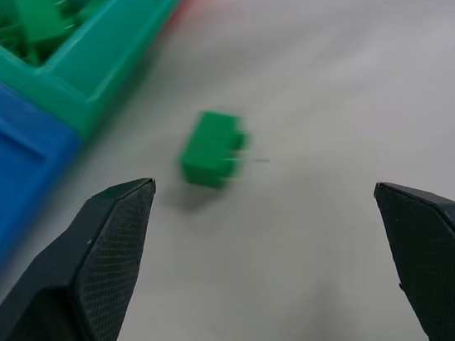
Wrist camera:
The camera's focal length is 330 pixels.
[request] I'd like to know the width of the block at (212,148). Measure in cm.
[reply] 2.5cm
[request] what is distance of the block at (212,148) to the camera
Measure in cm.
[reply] 14.3cm
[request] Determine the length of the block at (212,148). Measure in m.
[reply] 0.036m
